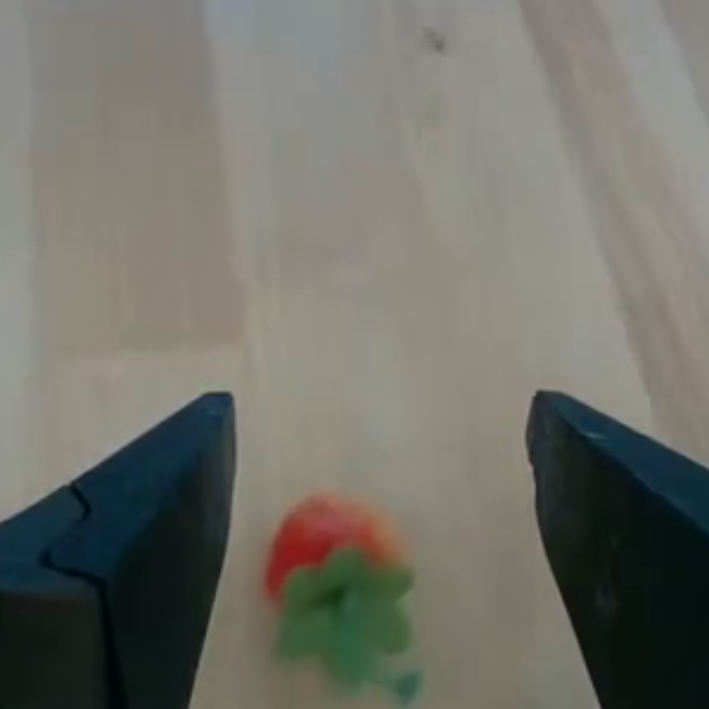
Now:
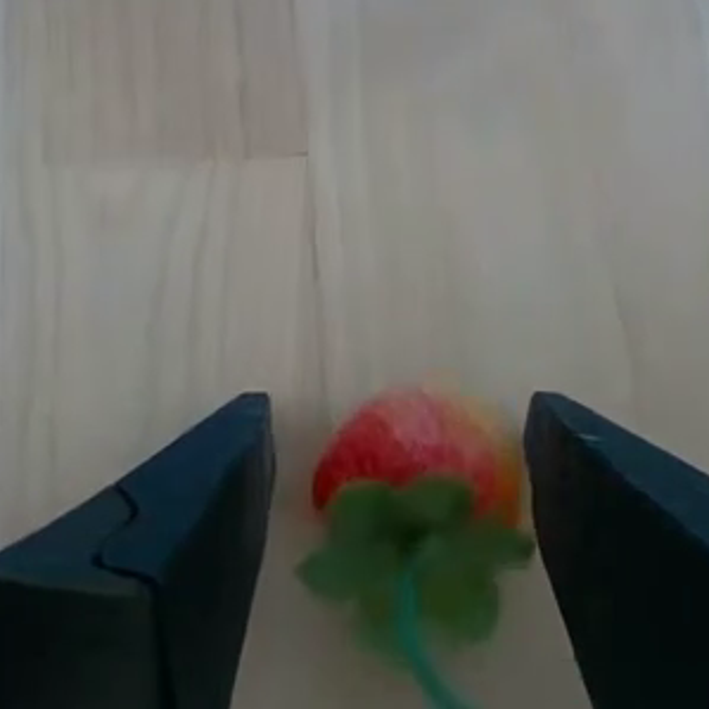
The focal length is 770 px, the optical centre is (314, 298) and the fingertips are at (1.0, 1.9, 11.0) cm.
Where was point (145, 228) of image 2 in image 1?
[132, 399]
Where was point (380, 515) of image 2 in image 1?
[306, 589]
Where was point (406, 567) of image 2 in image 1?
[339, 620]
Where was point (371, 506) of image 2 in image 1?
[299, 582]
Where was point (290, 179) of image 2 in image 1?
[234, 361]
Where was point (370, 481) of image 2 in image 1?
[297, 565]
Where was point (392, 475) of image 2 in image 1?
[311, 560]
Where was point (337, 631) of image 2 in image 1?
[294, 676]
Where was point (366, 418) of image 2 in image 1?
[292, 523]
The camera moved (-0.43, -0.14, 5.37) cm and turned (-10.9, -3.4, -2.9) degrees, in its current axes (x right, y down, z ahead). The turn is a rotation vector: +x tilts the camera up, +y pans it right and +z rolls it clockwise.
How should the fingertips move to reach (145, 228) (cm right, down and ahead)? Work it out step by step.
Match in image 1: (132, 399)
Lens distortion: small
With the camera's turn undone = (132, 399) rotated by (10.9, 3.4, 2.9) degrees = (180, 244)
Shift in x = 180 - 145 = 35 px
Pixels from centre = 180 - 314 = -134 px
Depth = (focal length * move right - pixels from centre * move ahead) / shift = (770 * (-0.43) - (-134) * 5.37) / 35 = (-331.1 - (-719.58)) / 35 = 388.48 / 35 = 11.1 cm
Right of the camera = (x - centre x) * depth / focal length = (145 - 314) * 11.1 / 770 = -2.4 cm
Down from the camera = (y - centre y) * depth / focal length = (228 - 298) * 11.1 / 770 = -1.0 cm
Offset = (right, down, depth) - fingertips = (-2.4, -1.0, 11.1) - (1.0, 1.9, 11.0) = (-3.4, -2.9, 0.1) cm
Between the fingers? no
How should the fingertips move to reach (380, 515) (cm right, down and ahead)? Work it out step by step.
Match in image 1: (306, 589)
Lens distortion: small
With the camera's turn undone = (306, 589) rotated by (10.9, 3.4, 2.9) degrees = (341, 432)
Shift in y = 432 - 515 = -83 px
Pixels from centre = 432 - 298 = 134 px
Depth = (focal length * move down - pixels from centre * move ahead) / shift = (770 * (-0.14) - 134 * 5.37) / (-83) = (-107.8 - 719.58) / (-83) = -827.38 / (-83) = 10.0 cm
Right of the camera = (x - centre x) * depth / focal length = (380 - 314) * 10.0 / 770 = 0.9 cm
Down from the camera = (y - centre y) * depth / focal length = (515 - 298) * 10.0 / 770 = 2.8 cm
Offset = (right, down, depth) - fingertips = (0.9, 2.8, 10.0) - (1.0, 1.9, 11.0) = (-0.1, 0.9, -1.0) cm
Between the fingers? yes
